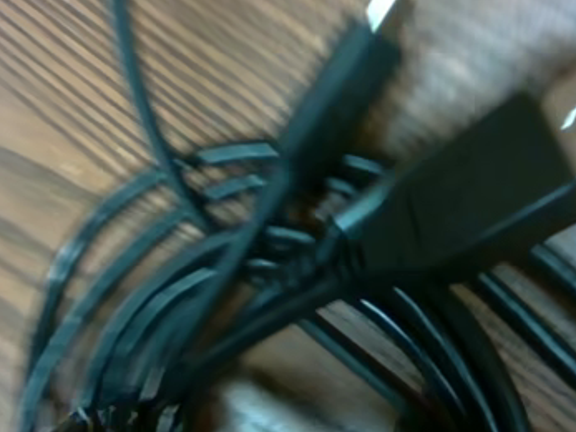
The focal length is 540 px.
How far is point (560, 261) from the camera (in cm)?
9.4
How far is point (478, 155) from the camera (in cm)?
8.6
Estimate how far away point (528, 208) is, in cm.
8.0
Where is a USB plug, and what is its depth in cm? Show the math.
Position in the image: (500, 188)
Edges: (485, 116), (557, 231)
Size in the image = sqrt((557 - 485)**2 + (231 - 116)**2) = 136 px
True size ~ 2.1 cm
Distance from the camera = focal length * true size / size in the image = 540 * 2.1 / 136 = 8.3 cm
